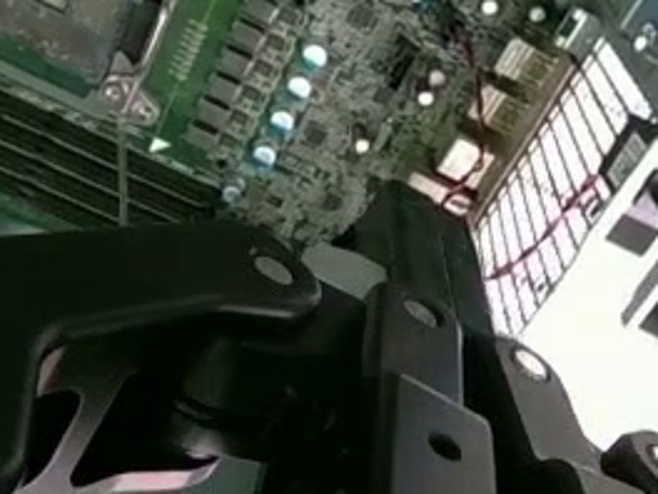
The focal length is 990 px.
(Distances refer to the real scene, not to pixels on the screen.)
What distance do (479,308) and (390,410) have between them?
0.047 metres

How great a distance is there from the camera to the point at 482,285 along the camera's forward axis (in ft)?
0.483

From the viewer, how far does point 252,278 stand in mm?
113

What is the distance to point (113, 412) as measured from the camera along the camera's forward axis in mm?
109

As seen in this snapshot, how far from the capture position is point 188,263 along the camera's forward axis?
4.31 inches

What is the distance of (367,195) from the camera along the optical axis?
371 mm

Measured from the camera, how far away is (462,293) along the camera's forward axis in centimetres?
14.1

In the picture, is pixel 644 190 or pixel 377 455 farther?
pixel 644 190

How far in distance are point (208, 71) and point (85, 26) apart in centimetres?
4.4

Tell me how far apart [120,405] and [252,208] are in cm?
27.0

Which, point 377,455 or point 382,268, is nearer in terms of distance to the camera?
point 377,455

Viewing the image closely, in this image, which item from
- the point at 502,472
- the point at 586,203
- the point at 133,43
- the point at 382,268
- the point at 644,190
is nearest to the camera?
the point at 502,472

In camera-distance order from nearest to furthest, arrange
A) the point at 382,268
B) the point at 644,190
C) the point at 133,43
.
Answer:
1. the point at 382,268
2. the point at 644,190
3. the point at 133,43

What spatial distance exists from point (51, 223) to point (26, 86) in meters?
0.055

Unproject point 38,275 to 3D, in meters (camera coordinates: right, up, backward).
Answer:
(-0.028, -0.003, -0.097)

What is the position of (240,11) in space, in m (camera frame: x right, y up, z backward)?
(-0.030, 0.079, -0.340)

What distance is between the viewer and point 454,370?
0.115 m

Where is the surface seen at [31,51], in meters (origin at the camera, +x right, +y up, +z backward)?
(-0.104, 0.068, -0.350)

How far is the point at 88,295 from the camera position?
0.097 metres

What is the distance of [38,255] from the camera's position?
0.326 feet

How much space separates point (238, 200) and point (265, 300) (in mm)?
266
